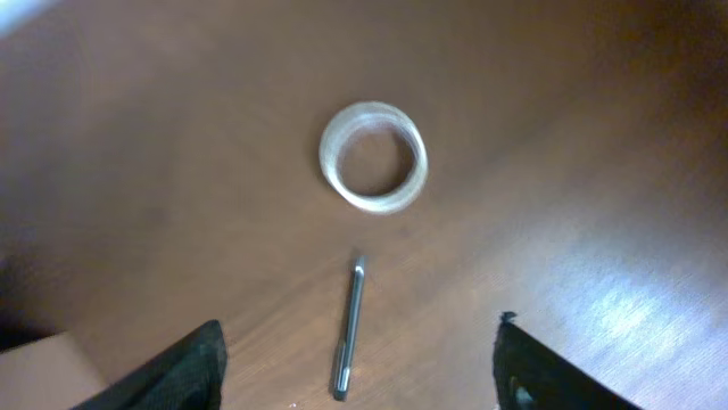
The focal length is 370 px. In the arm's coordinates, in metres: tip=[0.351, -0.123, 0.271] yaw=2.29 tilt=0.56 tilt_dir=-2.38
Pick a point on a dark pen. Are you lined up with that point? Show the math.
Dark pen: pixel (345, 354)
Where the gripper would land: (369, 274)
Gap right in the picture ≈ -0.024 m
Gap up in the picture ≈ -0.077 m
Picture right, in the arm's axes = (cos(yaw), sin(yaw)) = (cos(2.29), sin(2.29)) = (-0.659, 0.752)
Picture up, in the arm's axes = (-sin(yaw), cos(yaw)) = (-0.752, -0.659)
Move = gap right · picture right + gap up · picture up = -0.024 · (-0.659, 0.752) + (-0.077) · (-0.752, -0.659) = (0.074, 0.033) m
Goal = tip + move = (0.351, -0.123) + (0.074, 0.033) = (0.425, -0.090) m
Distance to move = √(0.074² + 0.033²) = 0.081 m
Lined up (within 0.02 m)? 0.081 ≥ 0.02, so no
